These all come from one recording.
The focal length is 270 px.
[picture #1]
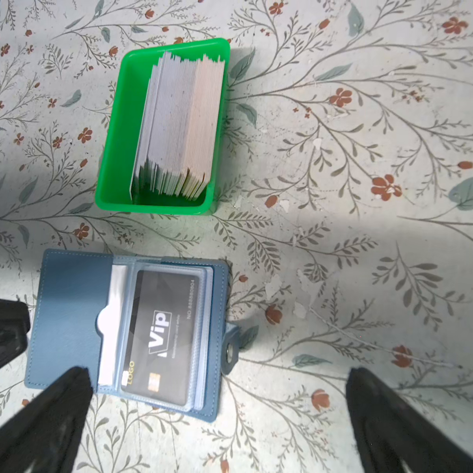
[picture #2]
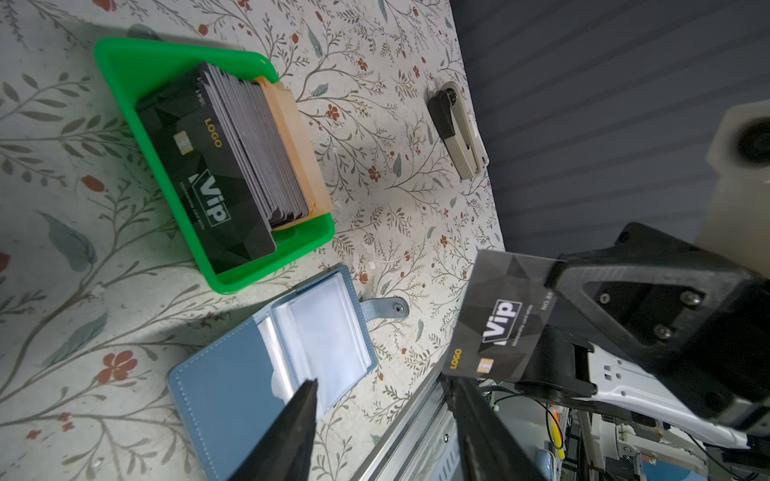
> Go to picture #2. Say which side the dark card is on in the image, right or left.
Right
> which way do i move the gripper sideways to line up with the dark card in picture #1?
Left
